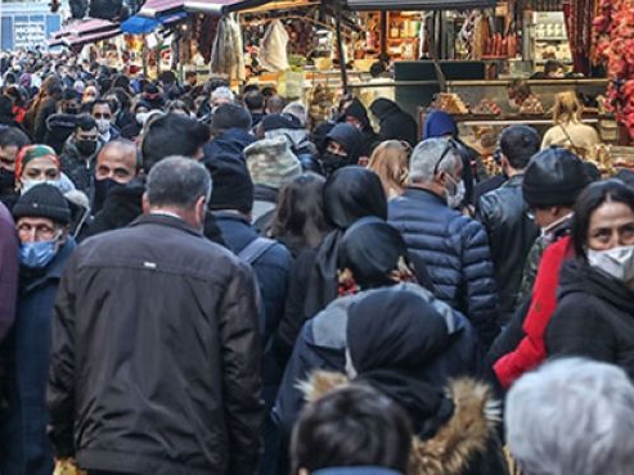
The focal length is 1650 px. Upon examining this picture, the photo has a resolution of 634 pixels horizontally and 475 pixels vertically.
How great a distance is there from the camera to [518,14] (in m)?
20.4

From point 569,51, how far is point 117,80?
7622 mm

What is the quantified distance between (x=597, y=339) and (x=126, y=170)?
166 inches

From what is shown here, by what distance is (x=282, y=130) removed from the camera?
476 inches

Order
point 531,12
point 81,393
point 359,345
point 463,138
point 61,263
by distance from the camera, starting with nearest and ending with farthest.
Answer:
point 359,345
point 81,393
point 61,263
point 463,138
point 531,12

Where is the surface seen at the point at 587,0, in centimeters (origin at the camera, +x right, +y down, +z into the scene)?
(247, -217, 1521)

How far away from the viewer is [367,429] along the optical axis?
362 cm

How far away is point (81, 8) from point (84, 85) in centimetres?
586

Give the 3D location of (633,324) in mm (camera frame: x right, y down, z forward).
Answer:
(1040, 285, 5466)

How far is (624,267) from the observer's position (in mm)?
5603

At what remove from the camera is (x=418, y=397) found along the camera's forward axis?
485 centimetres

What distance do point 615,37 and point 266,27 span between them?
770 inches

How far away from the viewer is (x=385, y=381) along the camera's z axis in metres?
4.86

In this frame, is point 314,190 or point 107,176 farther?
point 107,176

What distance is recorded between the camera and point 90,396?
5661mm

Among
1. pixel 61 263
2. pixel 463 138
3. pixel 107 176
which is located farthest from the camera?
pixel 463 138

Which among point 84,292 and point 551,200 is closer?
point 84,292

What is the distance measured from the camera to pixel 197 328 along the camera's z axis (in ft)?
18.4

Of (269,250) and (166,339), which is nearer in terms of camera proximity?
(166,339)

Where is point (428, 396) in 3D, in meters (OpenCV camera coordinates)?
(0.33, 0.47, 4.86)

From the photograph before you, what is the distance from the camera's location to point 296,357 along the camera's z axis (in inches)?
222

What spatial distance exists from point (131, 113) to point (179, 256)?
13.2 metres

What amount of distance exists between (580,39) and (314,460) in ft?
40.3
